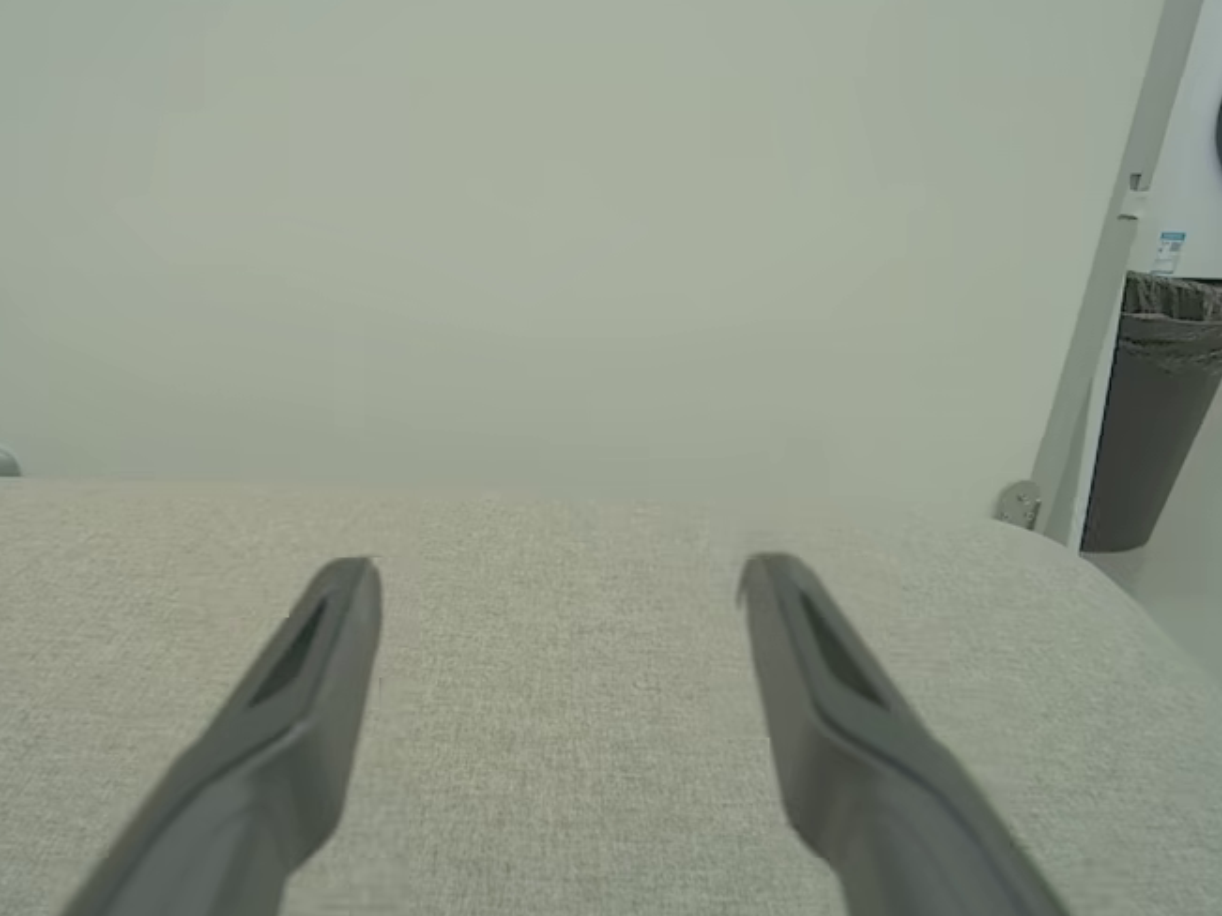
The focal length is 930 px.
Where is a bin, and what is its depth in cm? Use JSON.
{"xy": [1179, 400], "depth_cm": 111.8}
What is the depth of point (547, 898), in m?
0.250
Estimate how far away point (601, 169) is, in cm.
69.4
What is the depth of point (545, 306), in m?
0.744
